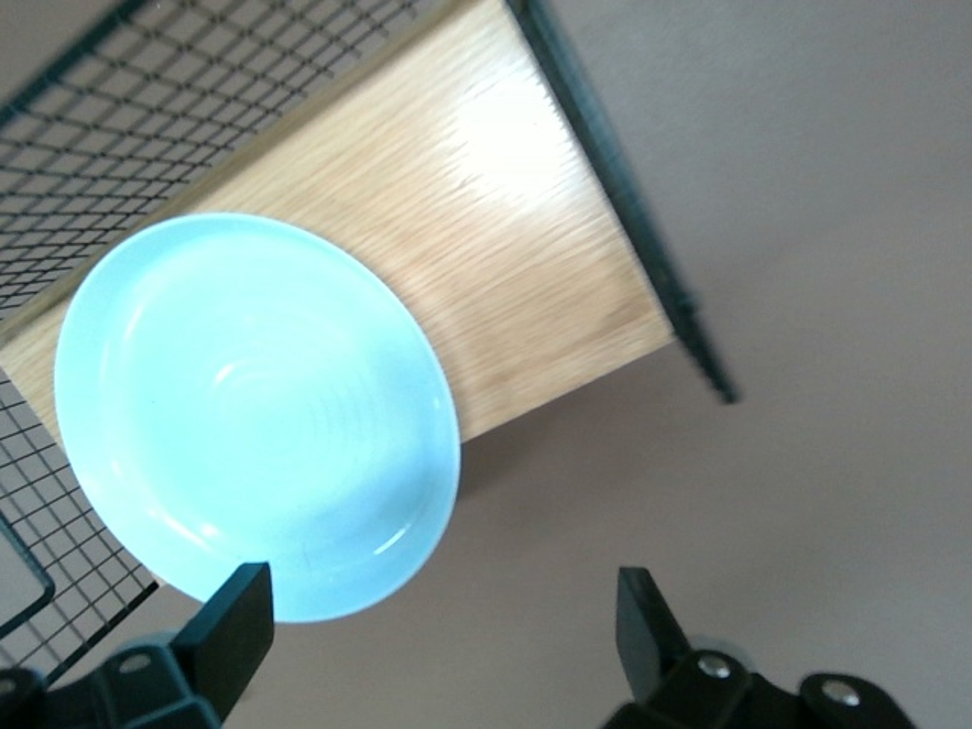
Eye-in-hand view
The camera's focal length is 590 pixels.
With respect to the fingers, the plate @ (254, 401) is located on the left.
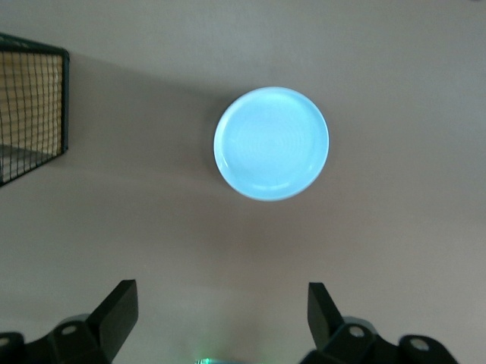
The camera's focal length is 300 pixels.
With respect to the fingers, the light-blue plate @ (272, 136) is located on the right.
